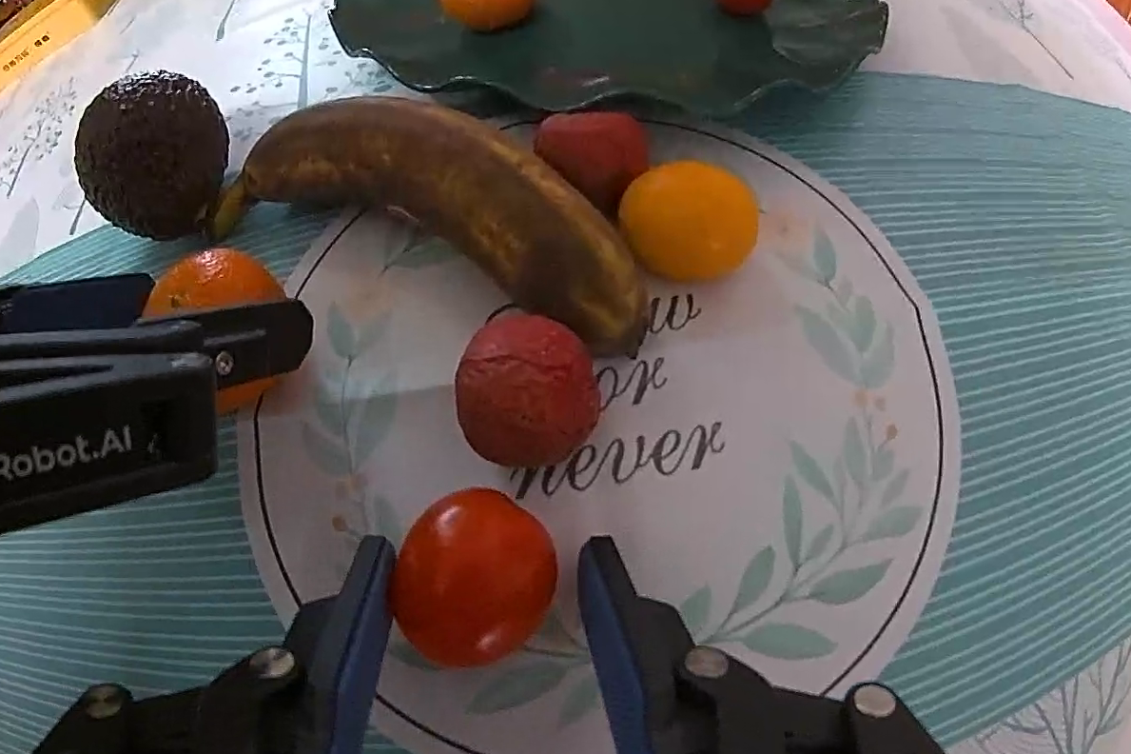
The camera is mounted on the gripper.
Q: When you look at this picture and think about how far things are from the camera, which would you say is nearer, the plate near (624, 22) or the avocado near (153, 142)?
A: The avocado.
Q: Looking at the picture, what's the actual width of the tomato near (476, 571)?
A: 1.3 in.
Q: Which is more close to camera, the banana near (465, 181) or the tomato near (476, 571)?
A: The tomato.
